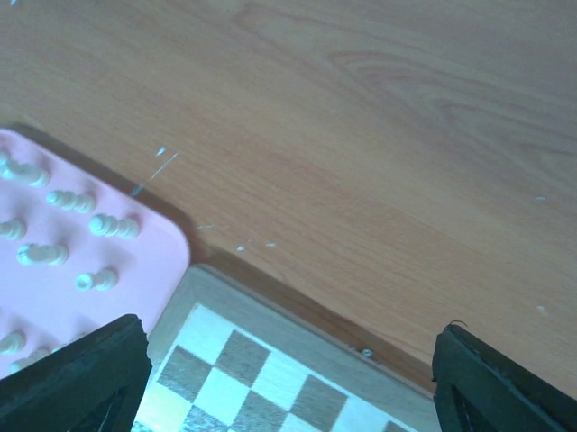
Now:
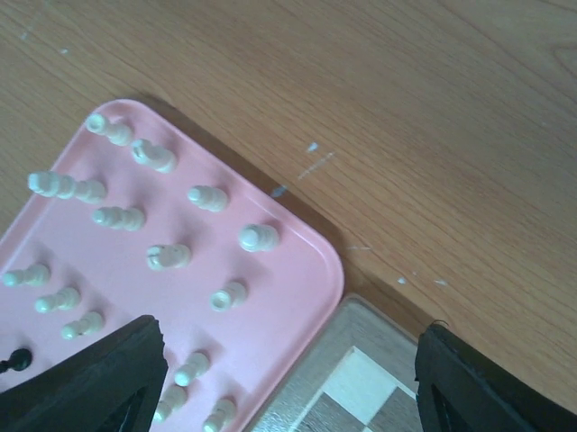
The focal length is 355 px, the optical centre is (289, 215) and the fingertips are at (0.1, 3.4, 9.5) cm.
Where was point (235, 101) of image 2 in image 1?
[95, 122]
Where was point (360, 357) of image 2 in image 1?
[202, 311]
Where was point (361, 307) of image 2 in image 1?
[199, 270]
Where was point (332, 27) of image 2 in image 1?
[167, 55]
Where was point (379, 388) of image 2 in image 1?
[220, 333]
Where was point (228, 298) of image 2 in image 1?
[91, 279]
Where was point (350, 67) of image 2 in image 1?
[184, 85]
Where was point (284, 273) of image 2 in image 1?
[146, 256]
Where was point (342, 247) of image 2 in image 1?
[191, 228]
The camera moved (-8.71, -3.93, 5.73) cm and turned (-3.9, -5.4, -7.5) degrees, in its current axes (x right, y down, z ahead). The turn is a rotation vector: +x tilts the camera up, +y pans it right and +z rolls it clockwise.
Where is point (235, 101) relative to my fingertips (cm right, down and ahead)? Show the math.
Same point in image 1: (95, 122)
Lens distortion: small
Without the rotation = (95, 122) rotated by (3.9, 5.4, 7.5) degrees = (147, 78)
Parallax in x = 147 - 235 = -88 px
Pixels from centre = 147 - 289 = -142 px
Depth = (focal length · move right - pixels from centre · move ahead) / parallax = (355 · (-8.71) - (-142) · 5.73) / (-88) = (-3092.05 - (-813.66)) / (-88) = -2278.39 / (-88) = 25.9 cm
Right of the camera = (x - centre x) · depth / focal length = (235 - 289) · 25.9 / 355 = -3.9 cm
Down from the camera = (y - centre y) · depth / focal length = (101 - 215) · 25.9 / 355 = -8.3 cm
Offset = (right, down, depth) - fingertips = (-3.9, -8.3, 25.9) - (0.1, 3.4, 9.5) = (-4.0, -11.7, 16.4) cm
Between the fingers? no
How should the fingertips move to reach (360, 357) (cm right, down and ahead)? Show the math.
Same point in image 1: (202, 311)
Lens distortion: small
Without the rotation = (202, 311) rotated by (3.9, 5.4, 7.5) degrees = (228, 274)
Parallax in x = 228 - 360 = -132 px
Pixels from centre = 228 - 289 = -61 px
Depth = (focal length · move right - pixels from centre · move ahead) / parallax = (355 · (-8.71) - (-61) · 5.73) / (-132) = (-3092.05 - (-349.53)) / (-132) = -2742.52 / (-132) = 20.8 cm
Right of the camera = (x - centre x) · depth / focal length = (360 - 289) · 20.8 / 355 = 4.2 cm
Down from the camera = (y - centre y) · depth / focal length = (357 - 215) · 20.8 / 355 = 8.3 cm
Offset = (right, down, depth) - fingertips = (4.2, 8.3, 20.8) - (0.1, 3.4, 9.5) = (4.1, 4.9, 11.3) cm
Between the fingers? no
